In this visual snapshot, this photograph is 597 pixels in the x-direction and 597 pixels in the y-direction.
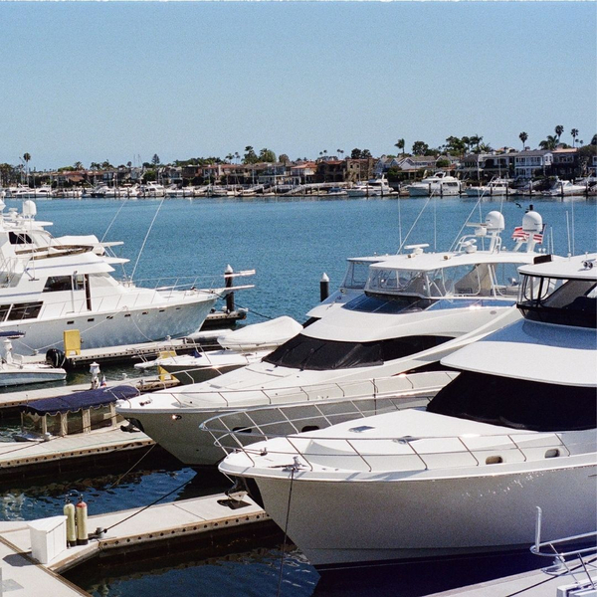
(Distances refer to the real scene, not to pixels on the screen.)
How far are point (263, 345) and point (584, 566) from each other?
526 inches

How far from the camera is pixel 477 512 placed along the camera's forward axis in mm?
12508

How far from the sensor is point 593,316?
14.0 meters

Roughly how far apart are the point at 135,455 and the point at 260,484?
696cm

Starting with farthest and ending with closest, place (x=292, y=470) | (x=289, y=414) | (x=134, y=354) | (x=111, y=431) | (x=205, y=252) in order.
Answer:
(x=205, y=252), (x=134, y=354), (x=111, y=431), (x=289, y=414), (x=292, y=470)

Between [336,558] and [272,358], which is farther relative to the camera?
[272,358]

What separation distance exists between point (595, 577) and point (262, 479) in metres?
4.36

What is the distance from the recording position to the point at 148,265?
62.2 meters

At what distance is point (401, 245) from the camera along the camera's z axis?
24.7 m

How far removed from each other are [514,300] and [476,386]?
5.69 m

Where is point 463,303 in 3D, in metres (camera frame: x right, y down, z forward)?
(3.14, 0.10, 18.84)

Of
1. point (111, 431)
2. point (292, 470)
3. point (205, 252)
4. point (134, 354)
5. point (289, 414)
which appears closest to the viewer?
point (292, 470)

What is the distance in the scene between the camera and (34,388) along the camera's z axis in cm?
2600

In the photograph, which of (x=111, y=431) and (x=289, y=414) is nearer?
(x=289, y=414)

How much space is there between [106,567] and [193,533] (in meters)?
1.34

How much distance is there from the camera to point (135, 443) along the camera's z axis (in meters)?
19.0

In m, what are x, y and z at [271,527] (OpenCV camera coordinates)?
(-0.42, 3.50, 15.07)

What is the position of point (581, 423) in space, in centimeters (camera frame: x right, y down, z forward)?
(368, 162, 1281)

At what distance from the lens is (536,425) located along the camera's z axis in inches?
508

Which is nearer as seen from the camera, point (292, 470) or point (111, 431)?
point (292, 470)

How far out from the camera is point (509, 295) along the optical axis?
1961cm

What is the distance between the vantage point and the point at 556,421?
507 inches

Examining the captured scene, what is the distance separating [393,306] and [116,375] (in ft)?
36.9
